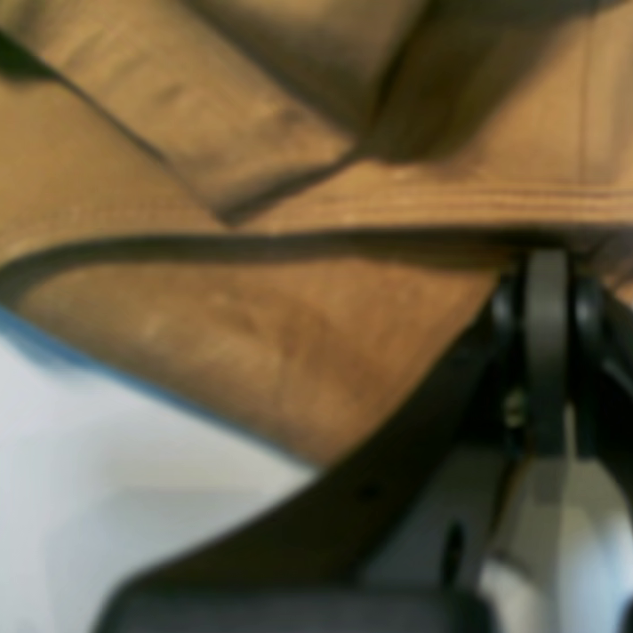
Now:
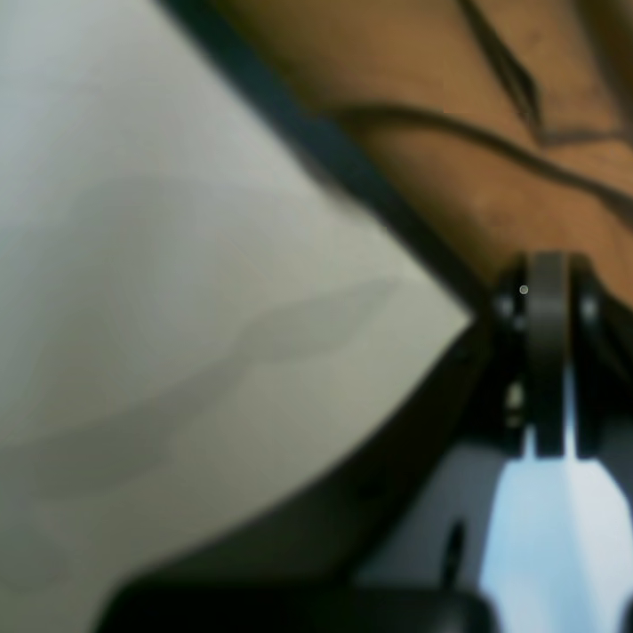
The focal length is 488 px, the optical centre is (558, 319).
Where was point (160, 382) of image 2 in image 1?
out of view
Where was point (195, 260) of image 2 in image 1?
out of view
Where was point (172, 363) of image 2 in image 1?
out of view
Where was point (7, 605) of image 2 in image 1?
out of view
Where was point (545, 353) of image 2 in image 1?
moved
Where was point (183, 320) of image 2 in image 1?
out of view
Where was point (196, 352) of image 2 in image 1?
out of view
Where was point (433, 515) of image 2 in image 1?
on the gripper
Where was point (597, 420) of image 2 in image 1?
on the gripper
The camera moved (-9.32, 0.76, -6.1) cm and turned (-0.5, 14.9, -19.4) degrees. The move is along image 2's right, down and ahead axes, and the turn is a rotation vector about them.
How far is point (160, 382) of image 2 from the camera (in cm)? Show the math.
Same point in image 1: out of view, so can't triangulate
Depth: about 14.2 cm
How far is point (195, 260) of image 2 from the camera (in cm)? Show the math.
Same point in image 1: out of view, so can't triangulate
Depth: about 14.6 cm
